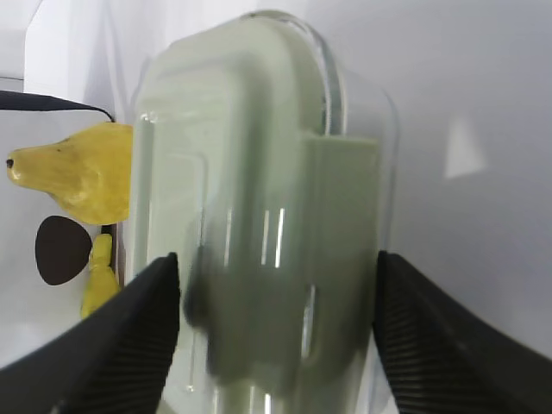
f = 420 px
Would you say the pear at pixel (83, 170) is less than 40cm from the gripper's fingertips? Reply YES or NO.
YES
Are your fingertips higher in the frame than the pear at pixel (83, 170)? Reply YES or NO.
NO
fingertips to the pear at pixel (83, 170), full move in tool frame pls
left 11.4cm, then down 2.3cm, then forward 14.6cm
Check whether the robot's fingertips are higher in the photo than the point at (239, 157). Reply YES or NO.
NO
